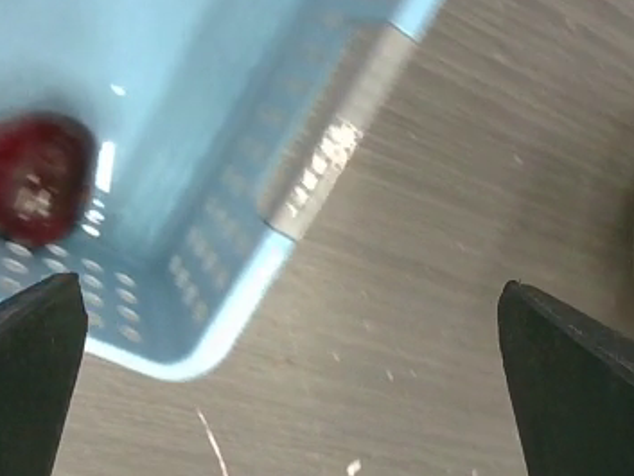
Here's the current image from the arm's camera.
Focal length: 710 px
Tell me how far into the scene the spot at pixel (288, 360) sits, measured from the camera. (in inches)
14.0 inches
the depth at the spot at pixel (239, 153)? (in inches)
11.5 inches
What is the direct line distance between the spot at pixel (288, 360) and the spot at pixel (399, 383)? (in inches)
2.6 inches
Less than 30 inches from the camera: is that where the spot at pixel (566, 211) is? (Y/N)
Y
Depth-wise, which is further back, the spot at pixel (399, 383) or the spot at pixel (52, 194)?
The spot at pixel (399, 383)
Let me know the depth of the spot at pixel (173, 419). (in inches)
13.6 inches
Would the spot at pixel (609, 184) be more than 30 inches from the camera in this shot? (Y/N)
N
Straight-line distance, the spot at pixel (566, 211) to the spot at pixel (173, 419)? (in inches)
9.1 inches
